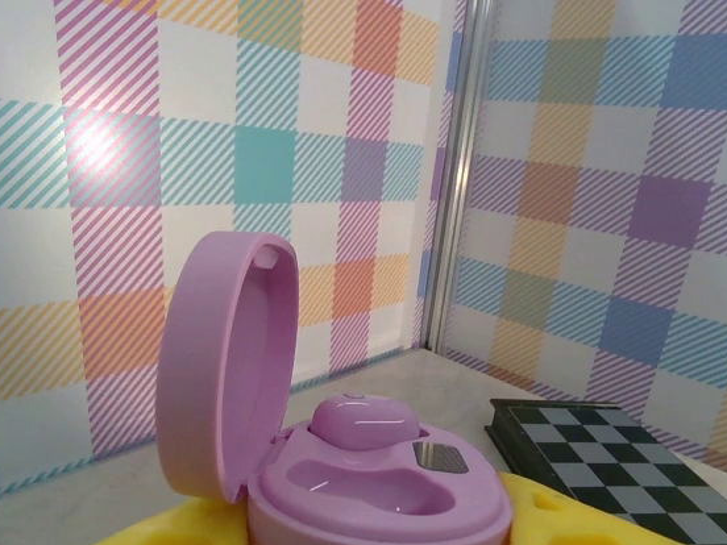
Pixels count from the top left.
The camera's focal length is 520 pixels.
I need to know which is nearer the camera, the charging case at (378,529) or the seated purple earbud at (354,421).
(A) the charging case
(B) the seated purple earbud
A
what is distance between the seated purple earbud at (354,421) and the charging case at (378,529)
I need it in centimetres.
2.6 centimetres
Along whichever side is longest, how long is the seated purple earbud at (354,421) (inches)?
0.7 inches
